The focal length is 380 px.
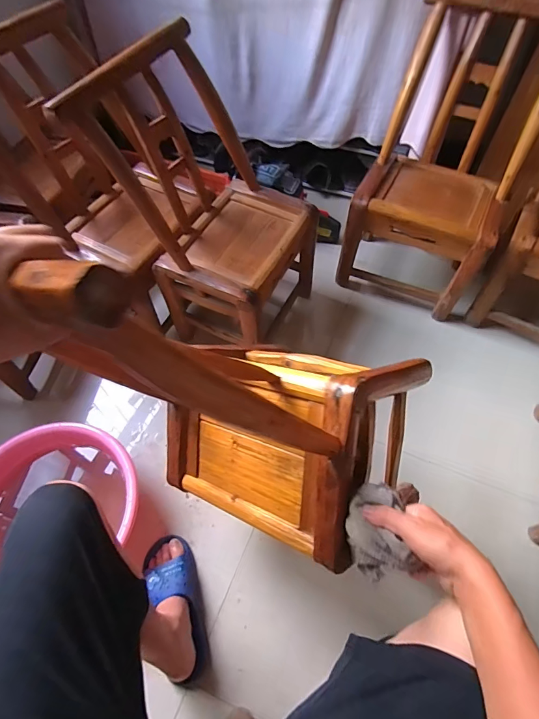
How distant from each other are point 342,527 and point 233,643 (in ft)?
1.490

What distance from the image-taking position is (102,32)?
4.246ft

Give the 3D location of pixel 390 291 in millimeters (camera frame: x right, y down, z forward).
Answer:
(377, -211, 1193)

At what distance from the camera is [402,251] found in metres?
1.300

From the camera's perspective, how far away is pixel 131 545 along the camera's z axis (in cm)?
87.7

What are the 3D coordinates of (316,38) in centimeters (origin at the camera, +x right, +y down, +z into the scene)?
(13.2, -89.8, 107.6)

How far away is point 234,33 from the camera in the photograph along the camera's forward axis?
1130 millimetres

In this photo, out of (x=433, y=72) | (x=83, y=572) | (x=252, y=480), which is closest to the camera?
(x=83, y=572)

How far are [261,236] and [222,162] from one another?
443 millimetres

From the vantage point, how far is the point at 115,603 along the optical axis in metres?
0.446

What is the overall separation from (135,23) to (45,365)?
110.0 cm

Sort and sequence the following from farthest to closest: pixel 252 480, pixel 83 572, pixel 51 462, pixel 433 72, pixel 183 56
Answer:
pixel 51 462 > pixel 433 72 > pixel 183 56 > pixel 252 480 > pixel 83 572

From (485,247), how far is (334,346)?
0.462 meters

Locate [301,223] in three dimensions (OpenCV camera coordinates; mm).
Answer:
(79, -340, 959)

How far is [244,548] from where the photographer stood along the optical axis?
2.779 feet

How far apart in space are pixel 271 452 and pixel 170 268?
1.726ft

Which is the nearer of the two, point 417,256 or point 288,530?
point 288,530

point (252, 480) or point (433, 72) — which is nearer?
point (252, 480)

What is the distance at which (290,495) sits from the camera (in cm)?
55.5

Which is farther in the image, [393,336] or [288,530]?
[393,336]

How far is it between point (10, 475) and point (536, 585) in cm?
115.4

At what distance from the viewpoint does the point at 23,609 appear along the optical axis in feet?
1.316

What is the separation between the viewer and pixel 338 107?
1.192 metres
